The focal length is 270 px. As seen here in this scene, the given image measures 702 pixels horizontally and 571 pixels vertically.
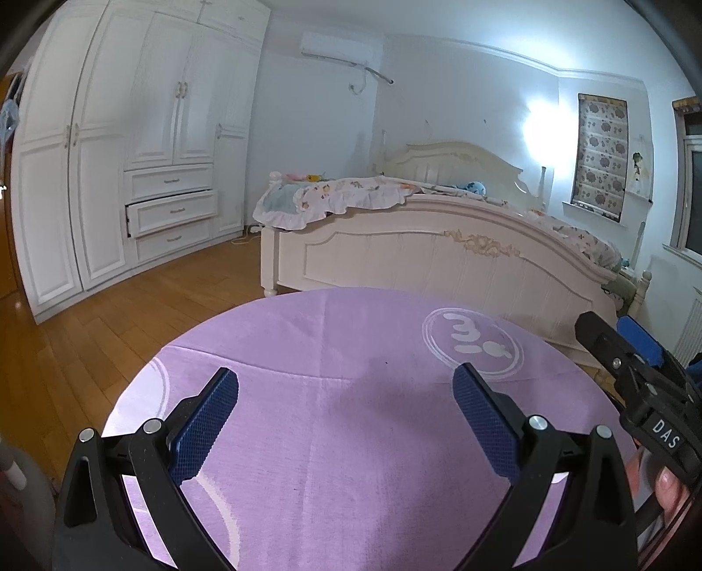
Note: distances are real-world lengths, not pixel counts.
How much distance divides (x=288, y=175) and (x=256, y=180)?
1.146 feet

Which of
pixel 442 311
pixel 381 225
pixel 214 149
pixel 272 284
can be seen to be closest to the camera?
pixel 442 311

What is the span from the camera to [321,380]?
256 mm

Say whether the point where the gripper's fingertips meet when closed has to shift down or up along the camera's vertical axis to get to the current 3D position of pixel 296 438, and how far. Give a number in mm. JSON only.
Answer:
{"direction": "down", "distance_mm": 80}

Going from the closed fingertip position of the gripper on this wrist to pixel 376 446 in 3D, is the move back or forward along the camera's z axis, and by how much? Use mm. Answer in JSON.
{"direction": "forward", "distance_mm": 61}

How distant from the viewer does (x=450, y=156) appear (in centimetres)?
255.3

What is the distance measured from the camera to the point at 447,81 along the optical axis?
2206 millimetres

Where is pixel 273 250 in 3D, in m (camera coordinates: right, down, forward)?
(-0.348, -0.212, 1.282)

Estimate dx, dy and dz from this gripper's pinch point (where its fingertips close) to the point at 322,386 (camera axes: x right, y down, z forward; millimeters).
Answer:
(-21, 54, 117)

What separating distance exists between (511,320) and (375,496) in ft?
3.682

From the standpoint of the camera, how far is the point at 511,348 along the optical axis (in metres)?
0.328

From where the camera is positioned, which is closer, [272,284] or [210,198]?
[272,284]

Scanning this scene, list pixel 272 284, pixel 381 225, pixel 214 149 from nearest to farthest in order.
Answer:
pixel 381 225 < pixel 272 284 < pixel 214 149

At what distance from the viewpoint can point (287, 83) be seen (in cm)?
217.8

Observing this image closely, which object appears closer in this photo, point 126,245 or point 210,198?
point 126,245

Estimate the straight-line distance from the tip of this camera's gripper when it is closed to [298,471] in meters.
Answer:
0.105

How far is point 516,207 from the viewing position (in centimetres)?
89.2

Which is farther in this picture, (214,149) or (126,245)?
(214,149)

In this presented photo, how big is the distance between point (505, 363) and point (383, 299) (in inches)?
8.11

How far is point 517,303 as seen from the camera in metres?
0.987

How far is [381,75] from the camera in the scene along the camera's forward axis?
246.3 cm

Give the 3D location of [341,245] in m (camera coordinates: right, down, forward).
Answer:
(-0.015, -0.210, 1.170)

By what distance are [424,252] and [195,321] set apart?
116.2 centimetres

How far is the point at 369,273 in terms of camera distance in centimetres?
118.7

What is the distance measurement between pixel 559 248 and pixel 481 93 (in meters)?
2.532

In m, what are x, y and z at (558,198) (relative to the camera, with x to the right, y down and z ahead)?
(2.388, -1.068, 2.177)

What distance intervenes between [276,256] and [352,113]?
7.755 feet
